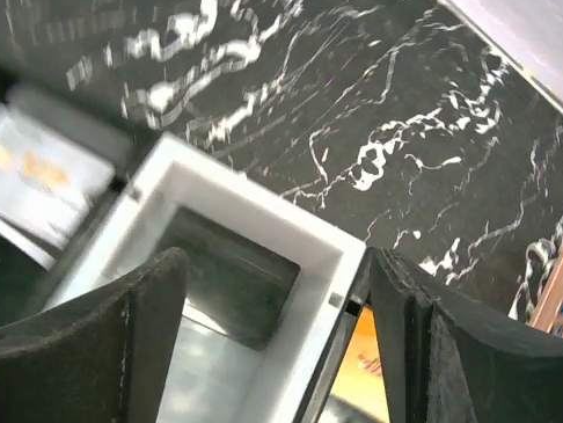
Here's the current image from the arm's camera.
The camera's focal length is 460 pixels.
**Question:** Distance from camera: which is greater, the spot at pixel (374, 51) or the spot at pixel (175, 172)?
**Answer:** the spot at pixel (374, 51)

**Question:** Distance from camera: which is greater, the spot at pixel (282, 84) or the spot at pixel (121, 283)?
**Answer:** the spot at pixel (282, 84)

**Question:** Distance from camera: which is greater, the spot at pixel (30, 6) or the spot at pixel (535, 192)?
**Answer:** the spot at pixel (535, 192)

**Question:** what's the real distance the spot at pixel (375, 374) to the spot at pixel (175, 172)
**Answer:** about 17 cm

**Question:** Calculate the distance from the spot at pixel (374, 51) to the spot at pixel (282, 84).
**Answer:** about 9 cm

